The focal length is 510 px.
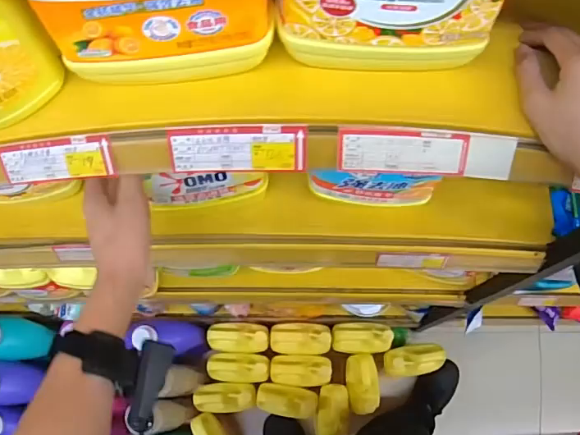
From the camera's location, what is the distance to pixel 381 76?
34.2 centimetres

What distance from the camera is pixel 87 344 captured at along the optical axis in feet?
1.170

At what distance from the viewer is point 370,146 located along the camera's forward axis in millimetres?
343

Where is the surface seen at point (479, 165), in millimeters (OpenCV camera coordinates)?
(136, -41, 346)

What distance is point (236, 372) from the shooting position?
1.100m

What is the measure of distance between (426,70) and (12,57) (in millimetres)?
284

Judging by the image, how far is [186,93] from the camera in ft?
1.129

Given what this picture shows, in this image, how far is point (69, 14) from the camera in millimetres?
265

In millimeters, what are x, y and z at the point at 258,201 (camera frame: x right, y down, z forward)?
(-37, -19, 591)

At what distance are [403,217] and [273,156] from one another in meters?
0.299

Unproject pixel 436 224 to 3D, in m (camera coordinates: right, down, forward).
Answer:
(0.179, 0.005, 0.603)

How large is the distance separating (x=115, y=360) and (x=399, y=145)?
0.273 metres

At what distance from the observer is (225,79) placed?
1.125ft

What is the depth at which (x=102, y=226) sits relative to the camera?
0.406m

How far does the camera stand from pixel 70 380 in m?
0.323
